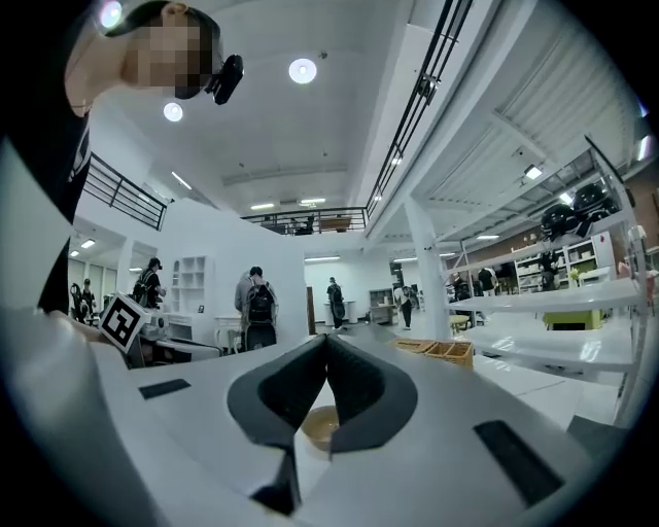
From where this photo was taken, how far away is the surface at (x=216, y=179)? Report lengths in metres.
5.486 metres or so.
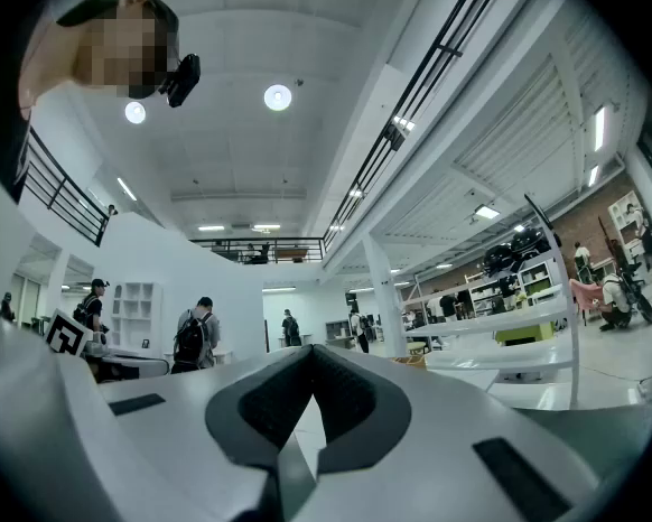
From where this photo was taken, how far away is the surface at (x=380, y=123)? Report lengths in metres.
3.986 metres or so.
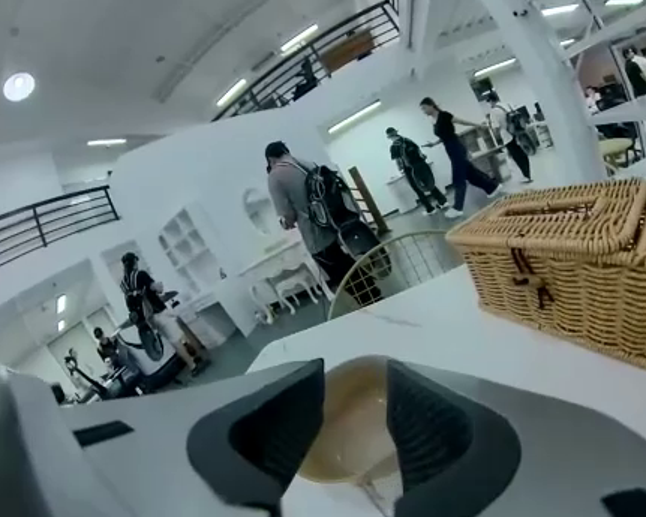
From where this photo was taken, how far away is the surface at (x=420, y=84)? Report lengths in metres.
3.598 metres or so.
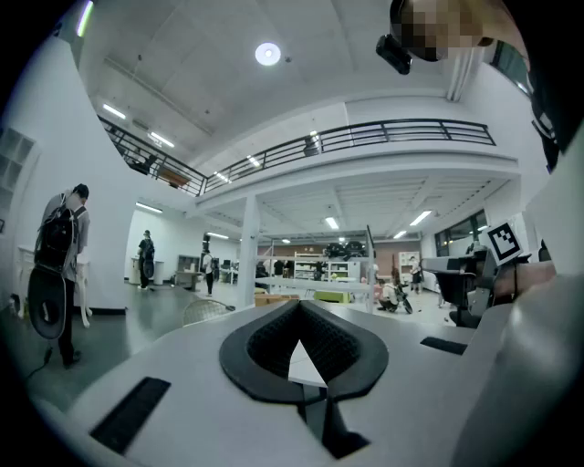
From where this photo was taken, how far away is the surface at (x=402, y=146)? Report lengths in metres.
1.547 metres or so.
